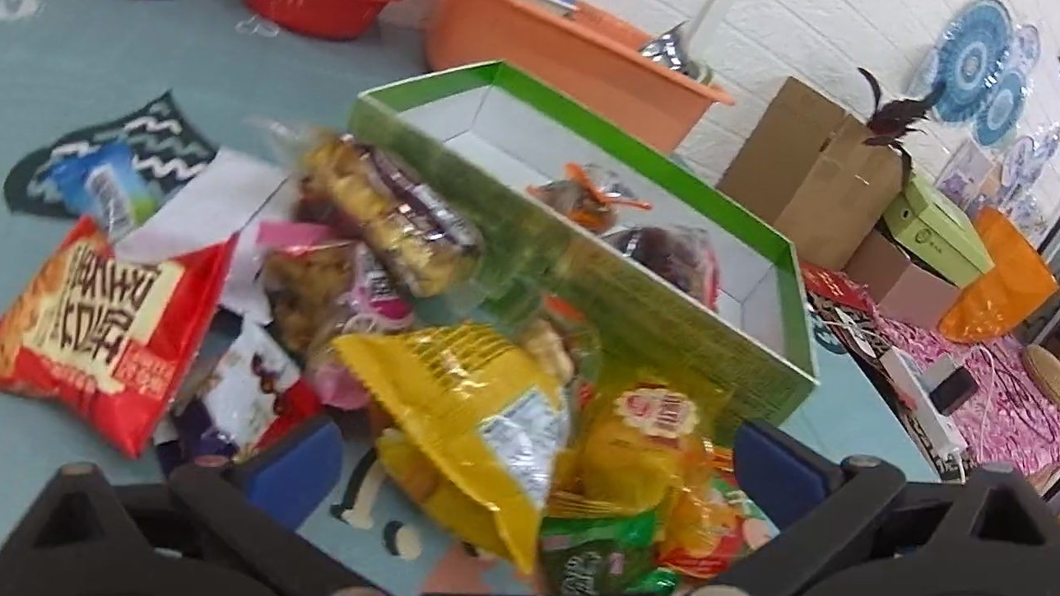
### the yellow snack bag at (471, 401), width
7.6 centimeters

